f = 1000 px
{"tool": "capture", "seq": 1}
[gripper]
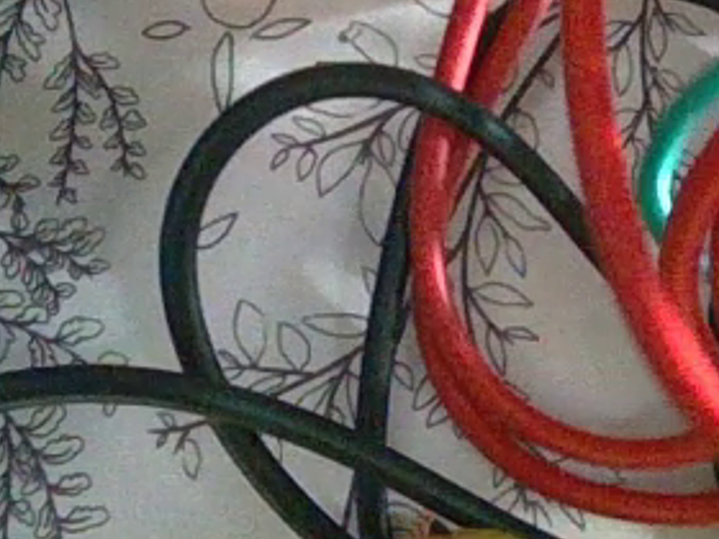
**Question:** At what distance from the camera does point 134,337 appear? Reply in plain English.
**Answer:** The distance from the camera to point 134,337 is 10.8 cm.

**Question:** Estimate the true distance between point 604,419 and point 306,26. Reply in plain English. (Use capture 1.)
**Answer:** Point 604,419 and point 306,26 sit about 5.4 cm from each other.

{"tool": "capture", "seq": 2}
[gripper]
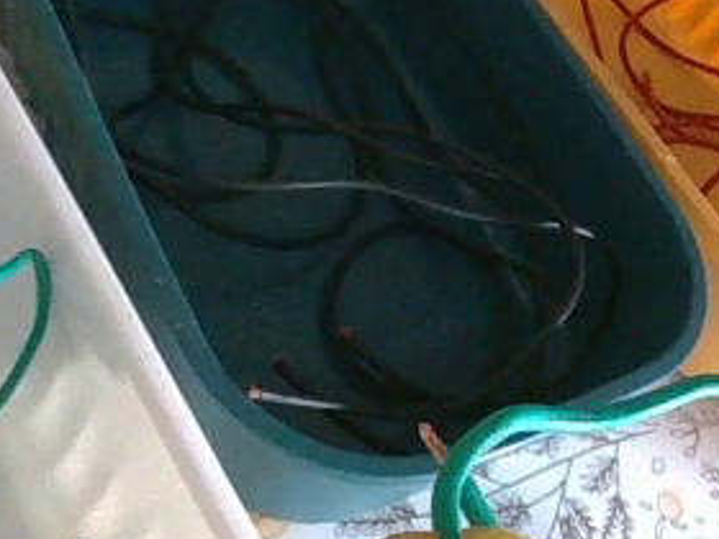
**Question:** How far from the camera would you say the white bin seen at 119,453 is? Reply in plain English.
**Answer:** The camera sees the white bin seen at 119,453 at a depth of 22.4 cm.

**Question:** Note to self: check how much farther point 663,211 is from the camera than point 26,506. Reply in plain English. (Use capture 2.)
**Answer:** The range offset of point 663,211 beyond point 26,506 is 4.7 cm.

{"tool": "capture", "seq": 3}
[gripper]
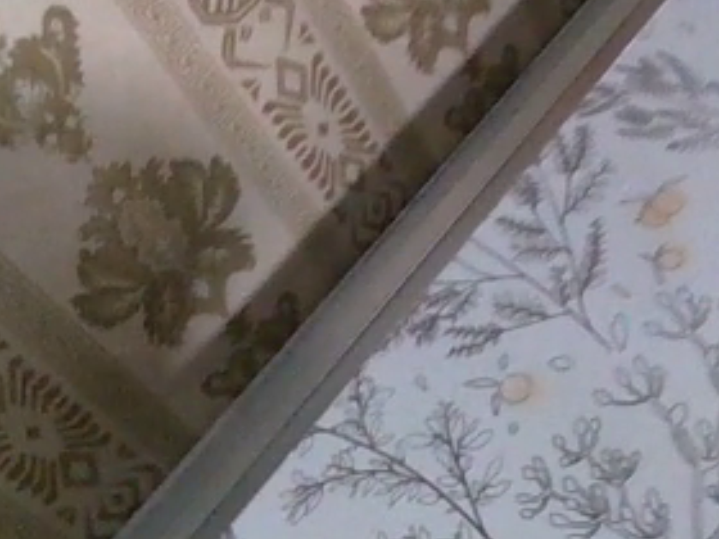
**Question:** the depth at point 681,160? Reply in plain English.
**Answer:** Point 681,160 has a depth from the camera of 28.5 cm.

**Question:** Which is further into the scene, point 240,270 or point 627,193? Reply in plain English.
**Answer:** In this photo, of point 240,270 and point 627,193, the more distant one is point 240,270.

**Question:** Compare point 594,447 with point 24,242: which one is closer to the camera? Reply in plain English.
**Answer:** Looking at point 594,447 and point 24,242, the camera sits closer to point 594,447.

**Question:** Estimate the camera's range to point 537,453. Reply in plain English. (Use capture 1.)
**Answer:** Point 537,453 appears at a camera distance of 10.3 cm.

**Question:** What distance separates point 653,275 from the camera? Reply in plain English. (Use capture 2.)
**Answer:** The z-distance from the camera to point 653,275 is 30.0 cm.

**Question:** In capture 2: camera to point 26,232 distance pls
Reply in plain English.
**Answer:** Point 26,232 lies at roughly 23.1 cm from the camera.

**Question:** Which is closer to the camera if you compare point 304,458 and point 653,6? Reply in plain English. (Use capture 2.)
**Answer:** Of point 304,458 and point 653,6, the one in front from the camera's view is point 304,458.

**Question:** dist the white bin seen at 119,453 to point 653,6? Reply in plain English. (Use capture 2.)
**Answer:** Point 653,6 lies at a distance from the white bin seen at 119,453 of about 33.2 cm.

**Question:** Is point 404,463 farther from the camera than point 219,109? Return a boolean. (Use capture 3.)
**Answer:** false

